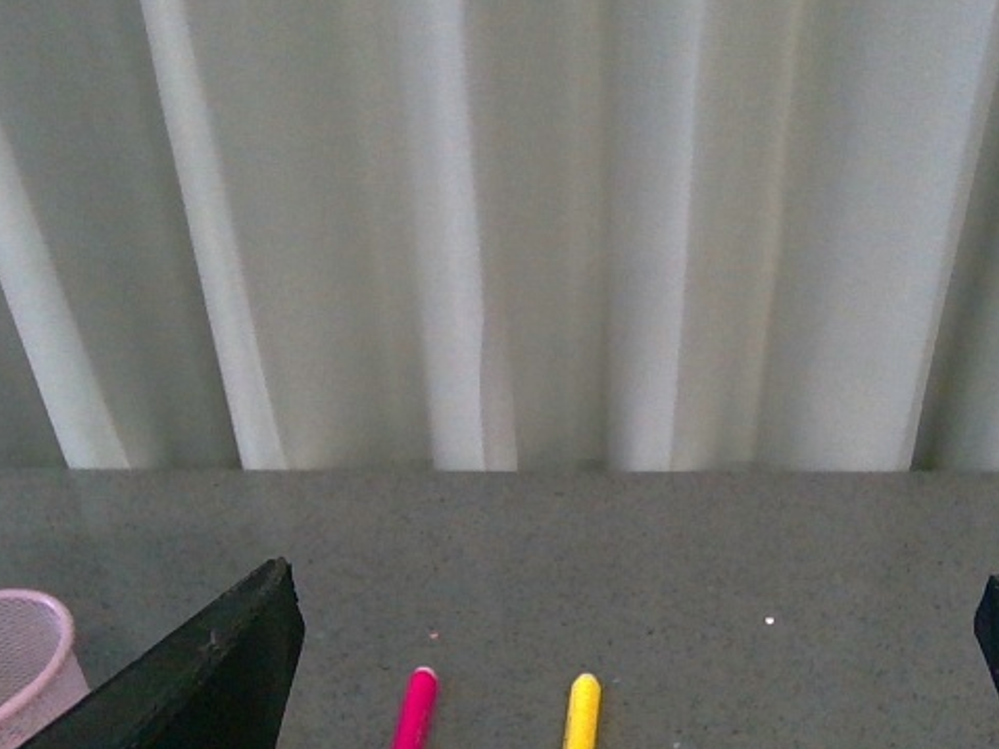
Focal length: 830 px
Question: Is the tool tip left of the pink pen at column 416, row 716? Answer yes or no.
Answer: no

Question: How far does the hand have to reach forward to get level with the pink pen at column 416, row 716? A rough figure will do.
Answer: 21 centimeters

